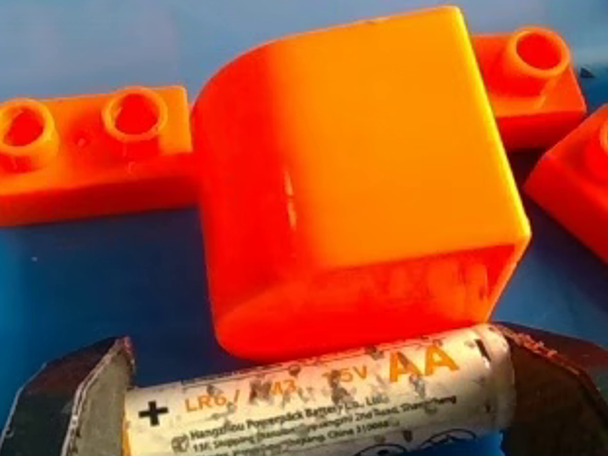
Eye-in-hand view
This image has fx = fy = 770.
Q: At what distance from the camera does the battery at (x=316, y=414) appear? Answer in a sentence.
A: In this image, the depth of the battery at (x=316, y=414) is roughly 8.9 centimetres.
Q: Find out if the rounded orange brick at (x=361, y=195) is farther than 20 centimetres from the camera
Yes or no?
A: no
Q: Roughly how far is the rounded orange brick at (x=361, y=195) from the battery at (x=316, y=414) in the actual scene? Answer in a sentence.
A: The battery at (x=316, y=414) lies at a distance from the rounded orange brick at (x=361, y=195) of about 2.6 centimetres.
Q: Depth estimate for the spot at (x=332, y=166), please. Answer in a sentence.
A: The distance between the lens and the spot at (x=332, y=166) is 8.3 centimetres.
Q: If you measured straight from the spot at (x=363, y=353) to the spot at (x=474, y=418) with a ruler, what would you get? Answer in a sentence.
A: The distance separating the spot at (x=363, y=353) and the spot at (x=474, y=418) is roughly 1.5 centimetres.
